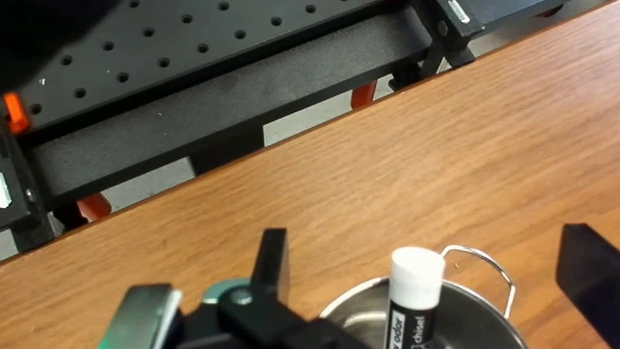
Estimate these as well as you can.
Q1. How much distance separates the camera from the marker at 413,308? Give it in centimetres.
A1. 15.5 cm

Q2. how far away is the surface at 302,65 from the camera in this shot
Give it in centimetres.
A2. 32.8 cm

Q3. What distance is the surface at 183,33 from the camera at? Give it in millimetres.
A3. 320 mm

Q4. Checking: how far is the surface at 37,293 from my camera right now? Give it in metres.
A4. 0.243 m

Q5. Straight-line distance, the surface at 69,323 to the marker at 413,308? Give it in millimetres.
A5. 168 mm

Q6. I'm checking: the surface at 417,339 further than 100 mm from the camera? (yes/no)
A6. yes

